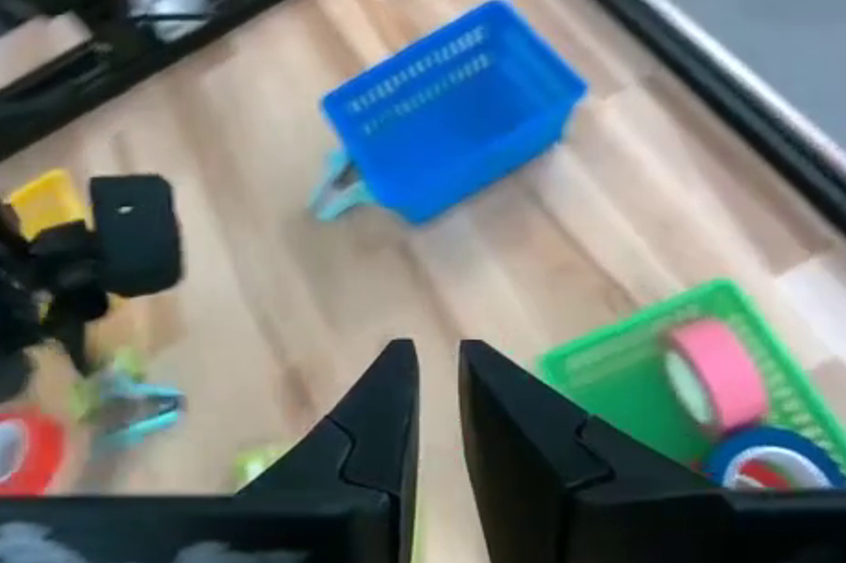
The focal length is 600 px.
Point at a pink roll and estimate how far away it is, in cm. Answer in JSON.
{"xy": [713, 375], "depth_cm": 29.2}
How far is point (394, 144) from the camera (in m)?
0.47
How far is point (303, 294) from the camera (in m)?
0.44
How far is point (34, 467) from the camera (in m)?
0.41
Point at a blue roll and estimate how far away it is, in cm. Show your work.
Position in the image: (769, 458)
Edges: (708, 456), (830, 456)
Span in the image = 830 − 708 = 122 px
True span ≈ 5.4 cm
Depth = focal length × true span ÷ span in the image = 600 × 5.4 ÷ 122 = 26.6 cm
